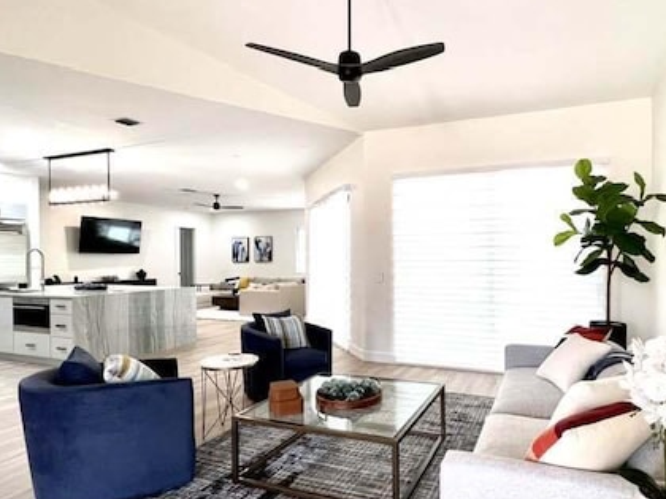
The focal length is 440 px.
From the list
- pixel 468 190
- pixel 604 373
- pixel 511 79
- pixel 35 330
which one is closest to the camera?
pixel 604 373

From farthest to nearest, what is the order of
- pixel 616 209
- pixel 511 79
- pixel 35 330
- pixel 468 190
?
pixel 35 330, pixel 468 190, pixel 511 79, pixel 616 209

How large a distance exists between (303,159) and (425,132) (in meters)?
2.25

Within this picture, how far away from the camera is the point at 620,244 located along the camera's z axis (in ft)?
10.8

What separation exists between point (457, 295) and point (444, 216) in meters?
0.95

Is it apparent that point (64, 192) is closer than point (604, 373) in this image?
No

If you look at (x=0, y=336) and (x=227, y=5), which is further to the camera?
(x=0, y=336)

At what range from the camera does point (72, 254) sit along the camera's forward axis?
10.6 m

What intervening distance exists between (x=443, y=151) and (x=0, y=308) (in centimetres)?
605

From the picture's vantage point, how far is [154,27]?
396 centimetres

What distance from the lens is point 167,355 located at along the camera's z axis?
6629 millimetres

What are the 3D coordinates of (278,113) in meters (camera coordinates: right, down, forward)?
(-0.51, -1.38, 4.66)

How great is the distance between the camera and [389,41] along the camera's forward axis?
3609 mm

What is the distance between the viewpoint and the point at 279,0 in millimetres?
3350

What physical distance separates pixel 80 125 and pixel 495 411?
5174 millimetres

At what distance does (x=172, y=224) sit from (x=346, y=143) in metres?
8.50

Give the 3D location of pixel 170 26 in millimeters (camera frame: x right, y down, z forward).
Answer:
(-1285, -1825, 3892)

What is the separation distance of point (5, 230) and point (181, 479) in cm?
753

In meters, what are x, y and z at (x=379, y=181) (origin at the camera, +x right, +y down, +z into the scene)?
(0.62, -0.84, 5.50)

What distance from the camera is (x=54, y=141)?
615 centimetres

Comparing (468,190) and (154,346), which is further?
(154,346)

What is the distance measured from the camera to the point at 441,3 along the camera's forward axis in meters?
3.12

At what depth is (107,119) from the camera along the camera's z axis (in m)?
4.99
